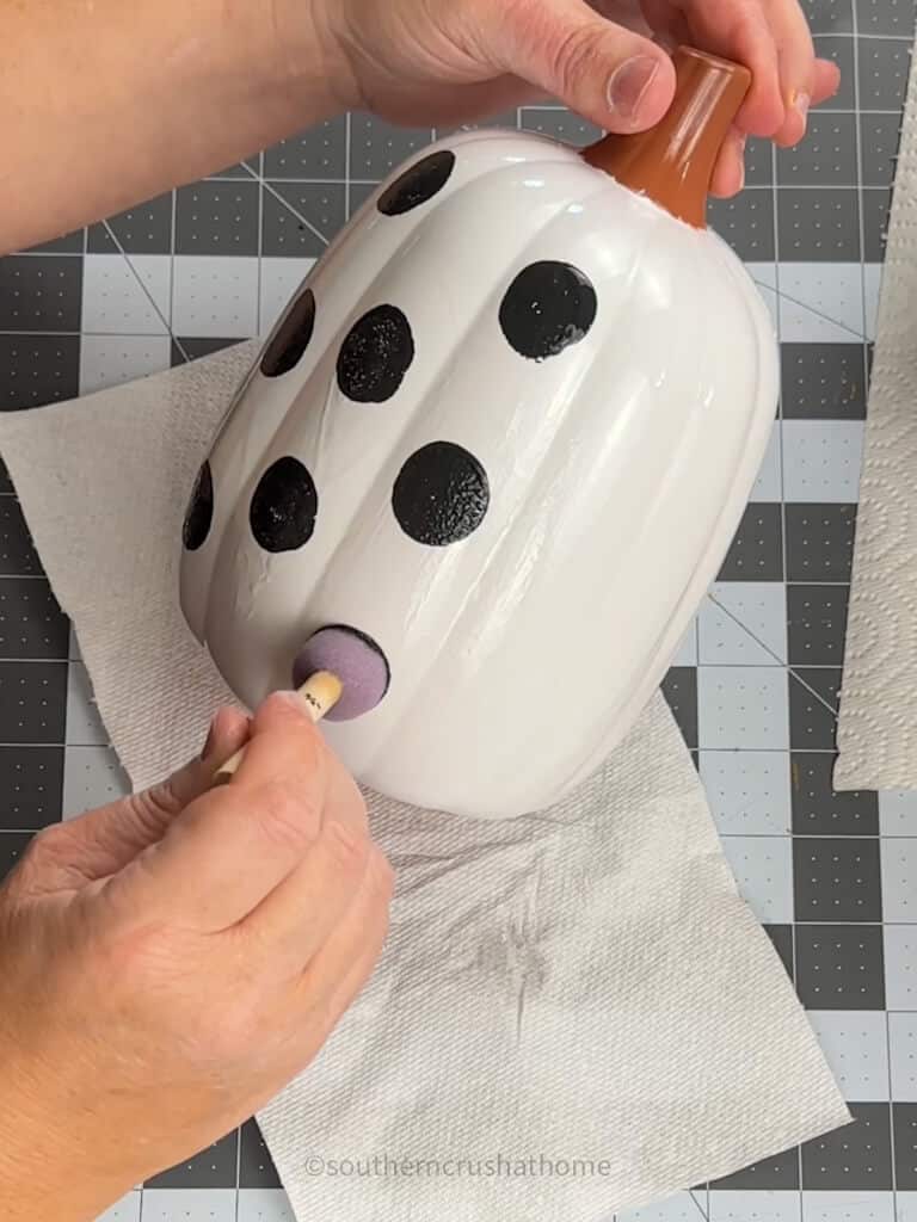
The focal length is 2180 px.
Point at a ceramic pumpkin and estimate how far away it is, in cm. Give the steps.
Location: (493, 454)
Edges: (352, 765), (682, 56)
Span in pixels = √((682 - 352)² + (765 - 56)²) = 782 px
Real span ≈ 19.5 cm
Distance = focal length × real span / span in pixels = 2180 × 19.5 / 782 = 54.4 cm
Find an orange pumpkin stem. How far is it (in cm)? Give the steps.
Location: (679, 137)
Edges: (644, 193), (728, 61)
Span in pixels = √((728 - 644)² + (193 - 61)²) = 156 px
Real span ≈ 3.9 cm
Distance = focal length × real span / span in pixels = 2180 × 3.9 / 156 = 54.5 cm
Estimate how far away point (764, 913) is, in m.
0.67
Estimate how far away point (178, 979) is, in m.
0.47
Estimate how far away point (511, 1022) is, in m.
0.65
